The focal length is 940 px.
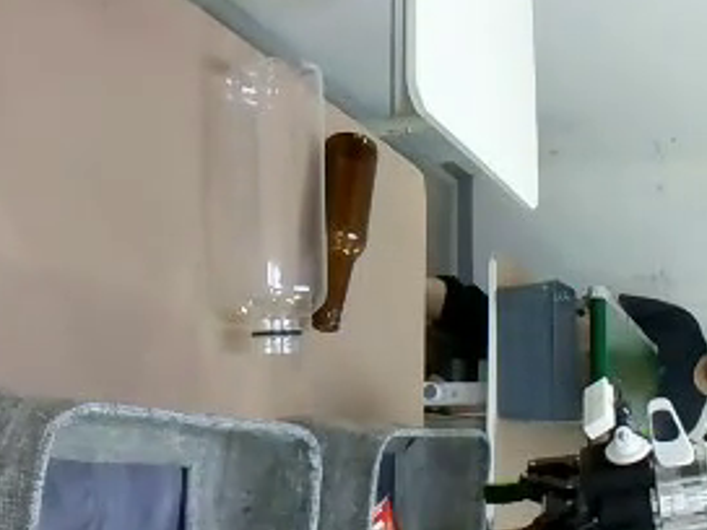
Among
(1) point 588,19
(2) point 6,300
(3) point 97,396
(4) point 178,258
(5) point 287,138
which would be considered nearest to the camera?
(2) point 6,300

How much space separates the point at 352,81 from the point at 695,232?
55.24 inches

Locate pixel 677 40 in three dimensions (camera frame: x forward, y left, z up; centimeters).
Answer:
(259.5, -93.2, 67.0)

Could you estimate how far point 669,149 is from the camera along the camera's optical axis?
3324mm

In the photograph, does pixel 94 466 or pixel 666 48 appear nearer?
pixel 94 466

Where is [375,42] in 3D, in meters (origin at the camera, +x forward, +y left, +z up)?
(2.677, -0.060, 0.643)

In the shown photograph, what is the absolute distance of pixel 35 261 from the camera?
1.861ft

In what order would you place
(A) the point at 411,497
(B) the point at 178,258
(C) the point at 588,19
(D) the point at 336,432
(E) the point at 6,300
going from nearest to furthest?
(E) the point at 6,300
(B) the point at 178,258
(D) the point at 336,432
(A) the point at 411,497
(C) the point at 588,19

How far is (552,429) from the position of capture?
2.226m

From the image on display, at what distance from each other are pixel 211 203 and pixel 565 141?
282.2 cm

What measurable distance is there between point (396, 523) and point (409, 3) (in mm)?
649

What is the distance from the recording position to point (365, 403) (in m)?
0.977

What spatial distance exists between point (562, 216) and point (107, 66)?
10.169 feet

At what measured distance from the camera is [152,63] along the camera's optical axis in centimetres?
68.5

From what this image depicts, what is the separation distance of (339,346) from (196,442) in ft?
0.934

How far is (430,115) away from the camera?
120.1 centimetres

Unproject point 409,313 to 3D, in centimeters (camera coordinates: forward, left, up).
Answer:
(110.1, -6.5, -5.6)

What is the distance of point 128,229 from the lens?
0.653 m

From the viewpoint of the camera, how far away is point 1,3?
549mm

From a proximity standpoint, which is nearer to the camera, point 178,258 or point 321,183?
point 178,258

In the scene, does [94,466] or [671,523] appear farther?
[671,523]

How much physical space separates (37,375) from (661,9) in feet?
7.511

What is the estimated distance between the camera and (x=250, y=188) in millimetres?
804
